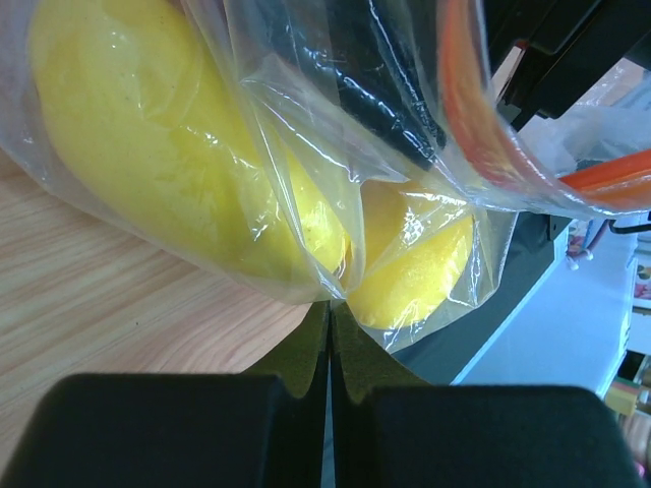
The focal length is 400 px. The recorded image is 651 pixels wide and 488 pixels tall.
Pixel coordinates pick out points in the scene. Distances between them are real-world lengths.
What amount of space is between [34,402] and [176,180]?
0.096 metres

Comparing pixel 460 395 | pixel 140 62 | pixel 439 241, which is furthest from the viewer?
pixel 439 241

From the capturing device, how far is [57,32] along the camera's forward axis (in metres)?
0.094

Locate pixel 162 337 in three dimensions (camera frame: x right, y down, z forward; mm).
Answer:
(-69, 36, 159)

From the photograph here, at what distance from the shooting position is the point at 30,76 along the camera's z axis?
11.5cm

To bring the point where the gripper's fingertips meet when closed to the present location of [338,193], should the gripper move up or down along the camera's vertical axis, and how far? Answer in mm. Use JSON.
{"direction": "up", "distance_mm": 38}

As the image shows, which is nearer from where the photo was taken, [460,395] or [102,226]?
[460,395]

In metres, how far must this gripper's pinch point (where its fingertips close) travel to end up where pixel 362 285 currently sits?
0.014

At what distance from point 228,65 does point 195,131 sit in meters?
0.021

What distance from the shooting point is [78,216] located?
5.18 inches

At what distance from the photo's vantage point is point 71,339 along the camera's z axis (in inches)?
5.41

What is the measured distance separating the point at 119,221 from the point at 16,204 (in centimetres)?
2.9

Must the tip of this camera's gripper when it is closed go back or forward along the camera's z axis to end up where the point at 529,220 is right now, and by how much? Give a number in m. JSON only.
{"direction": "forward", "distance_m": 0.217}

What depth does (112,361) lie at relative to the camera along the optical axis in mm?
148

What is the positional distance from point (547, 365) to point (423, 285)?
423mm

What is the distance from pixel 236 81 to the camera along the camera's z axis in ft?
0.362

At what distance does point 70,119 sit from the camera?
3.86 inches

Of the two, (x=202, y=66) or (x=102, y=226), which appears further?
(x=102, y=226)

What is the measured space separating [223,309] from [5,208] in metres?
0.086

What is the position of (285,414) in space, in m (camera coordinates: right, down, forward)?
(-0.005, 0.017, 0.039)

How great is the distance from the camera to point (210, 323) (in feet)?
0.566

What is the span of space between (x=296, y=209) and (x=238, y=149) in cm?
2.4

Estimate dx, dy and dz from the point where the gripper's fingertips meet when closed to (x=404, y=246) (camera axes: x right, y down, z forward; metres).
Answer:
(0.028, -0.021, 0.000)

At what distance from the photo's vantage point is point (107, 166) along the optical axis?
0.102m

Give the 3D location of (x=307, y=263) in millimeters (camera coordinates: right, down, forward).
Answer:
(-8, 5, 127)

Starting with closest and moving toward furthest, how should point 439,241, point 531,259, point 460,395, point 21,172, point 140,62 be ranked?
1. point 460,395
2. point 140,62
3. point 21,172
4. point 439,241
5. point 531,259

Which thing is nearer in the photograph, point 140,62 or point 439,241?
point 140,62
